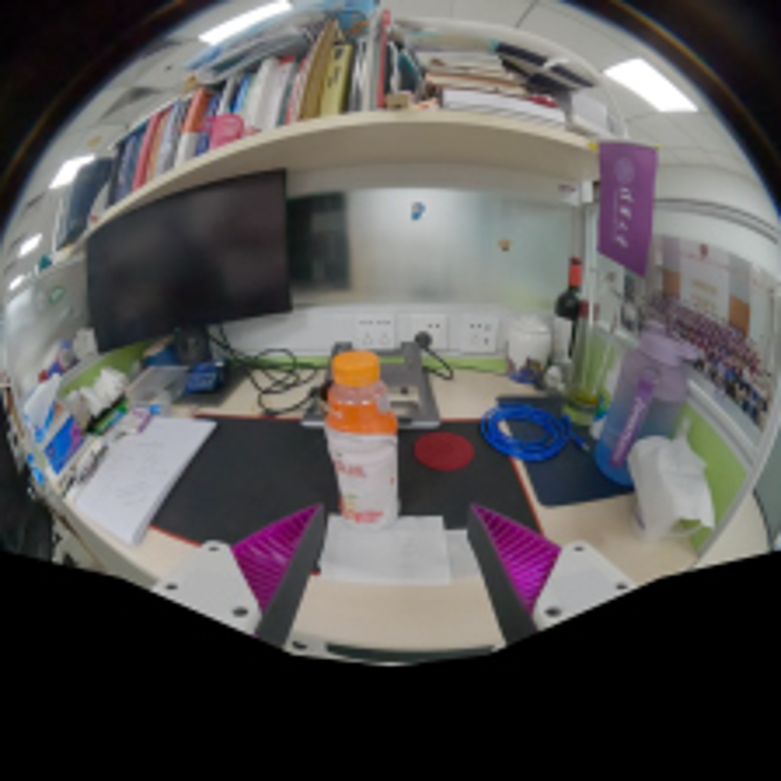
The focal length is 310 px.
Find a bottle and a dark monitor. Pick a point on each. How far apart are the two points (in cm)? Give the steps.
Bottle: pixel (360, 430), depth ~ 24.9 cm
Dark monitor: pixel (214, 252), depth ~ 50.5 cm
Gap across the image ~ 46.7 cm
Depth gap = 50.5 - 24.9 = 25.6 cm
Straight-line distance = sqrt(gap across the image**2 + depth gap**2) = sqrt(46.7**2 + 25.6**2) = 53.3 cm
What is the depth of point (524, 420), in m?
0.497
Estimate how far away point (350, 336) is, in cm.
68.0
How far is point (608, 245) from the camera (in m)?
0.328
